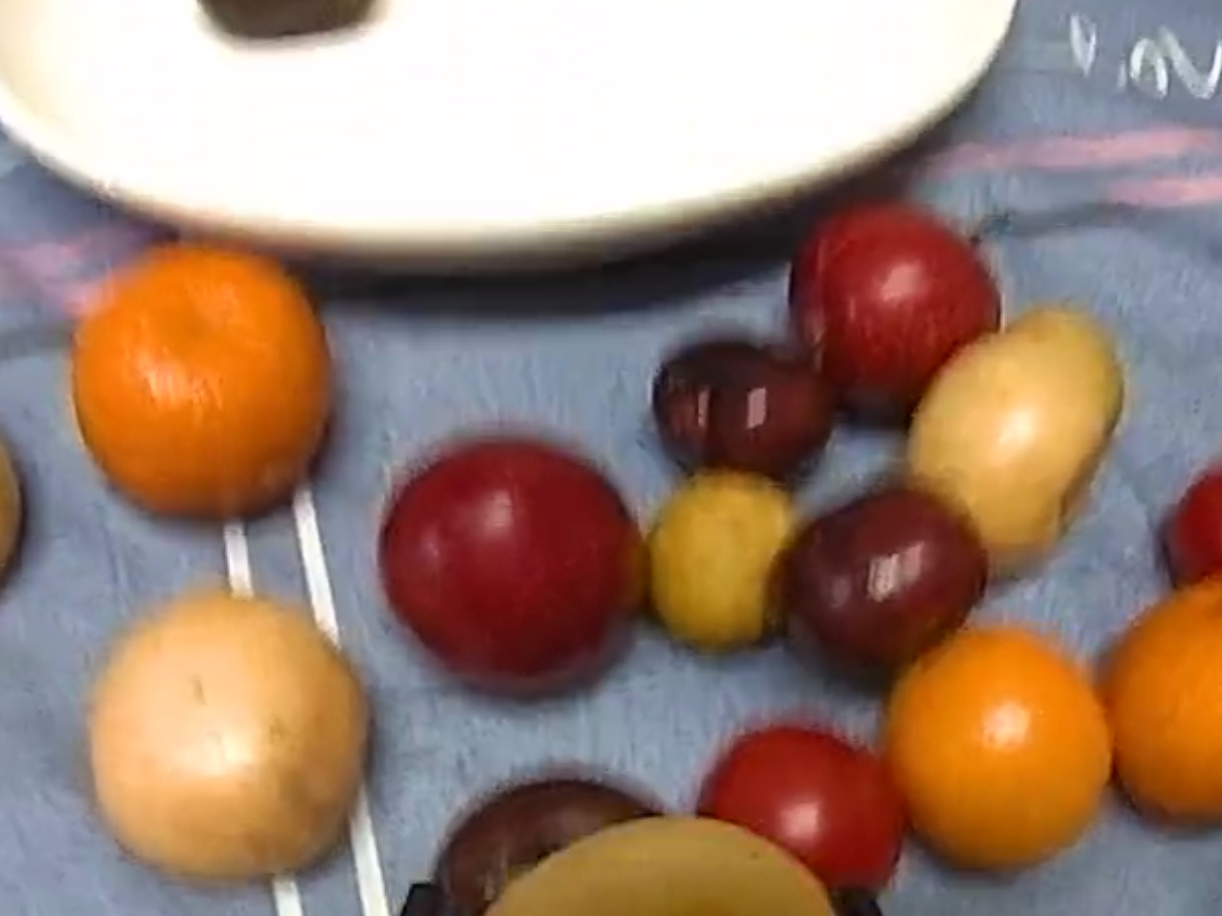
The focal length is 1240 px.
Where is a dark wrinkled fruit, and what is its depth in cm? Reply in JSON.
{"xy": [886, 570], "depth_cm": 17.3}
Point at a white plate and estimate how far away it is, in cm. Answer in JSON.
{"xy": [516, 97], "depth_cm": 25.8}
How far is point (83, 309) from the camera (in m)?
0.229
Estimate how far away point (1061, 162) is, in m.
0.263
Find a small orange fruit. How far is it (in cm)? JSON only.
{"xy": [204, 361], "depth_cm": 18.9}
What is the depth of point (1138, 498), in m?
0.223
